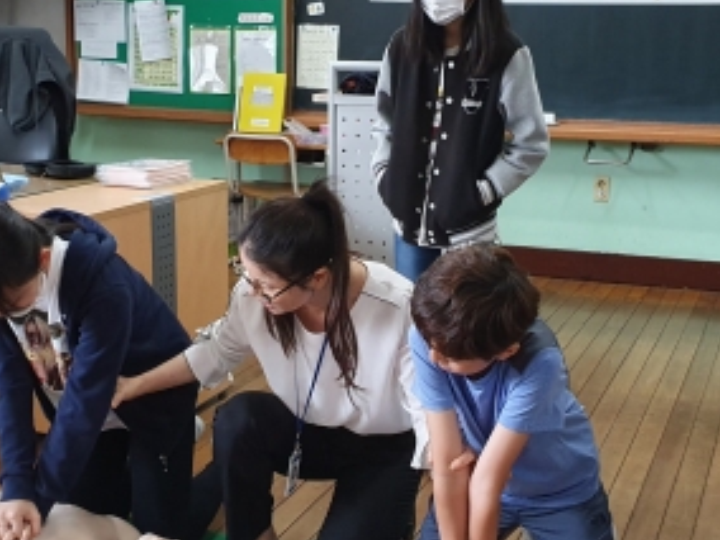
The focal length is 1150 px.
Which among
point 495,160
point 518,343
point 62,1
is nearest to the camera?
point 518,343

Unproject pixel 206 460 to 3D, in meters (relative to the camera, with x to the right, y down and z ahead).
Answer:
(-0.41, 0.51, 3.04)

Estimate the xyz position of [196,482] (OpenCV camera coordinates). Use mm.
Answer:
(-363, 474, 2527)

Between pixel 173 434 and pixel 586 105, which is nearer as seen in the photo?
pixel 173 434

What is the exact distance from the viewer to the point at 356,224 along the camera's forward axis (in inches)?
184

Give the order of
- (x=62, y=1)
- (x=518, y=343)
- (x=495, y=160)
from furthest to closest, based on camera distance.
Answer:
(x=62, y=1), (x=495, y=160), (x=518, y=343)

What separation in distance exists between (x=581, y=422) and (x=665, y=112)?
3240 millimetres

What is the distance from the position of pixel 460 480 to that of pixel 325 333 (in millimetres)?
383

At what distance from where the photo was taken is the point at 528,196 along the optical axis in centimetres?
534

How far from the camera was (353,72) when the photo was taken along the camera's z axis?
185 inches

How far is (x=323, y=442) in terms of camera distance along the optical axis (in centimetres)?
220

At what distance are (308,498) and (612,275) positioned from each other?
288cm

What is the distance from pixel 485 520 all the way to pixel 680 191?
3.64m

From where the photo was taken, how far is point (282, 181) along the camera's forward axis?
5627 millimetres

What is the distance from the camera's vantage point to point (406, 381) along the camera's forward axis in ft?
6.67

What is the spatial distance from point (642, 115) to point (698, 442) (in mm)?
2094

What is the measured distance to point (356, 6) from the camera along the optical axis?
5.33 meters

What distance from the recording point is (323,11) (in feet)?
17.7

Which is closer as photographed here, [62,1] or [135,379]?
[135,379]

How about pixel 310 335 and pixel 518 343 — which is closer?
pixel 518 343

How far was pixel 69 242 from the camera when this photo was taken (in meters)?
2.12

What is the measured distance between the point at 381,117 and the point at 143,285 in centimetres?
82

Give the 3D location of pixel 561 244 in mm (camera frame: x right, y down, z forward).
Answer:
(929, -114, 5350)
